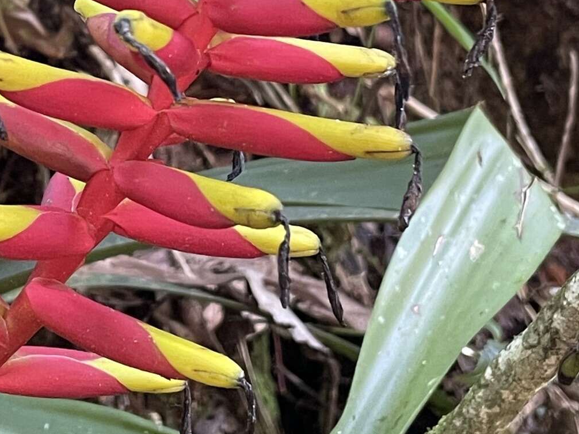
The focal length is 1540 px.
For the long green leaf seen at (x=353, y=179) versus the point at (x=301, y=390), the deeper object is the point at (x=301, y=390).
The z-distance from the camera to the point at (x=282, y=29) is 47.3 cm.
The point at (x=384, y=379) lies at roughly 54.9 cm from the camera.
The segment joining the long green leaf seen at (x=353, y=179) and the point at (x=282, y=29) has a length of 23.0 cm.
The segment joining the point at (x=384, y=379) and the point at (x=301, y=390) has a length of 31.3 cm.
The point at (x=133, y=140) appears at a camera distance of 48.5 cm.
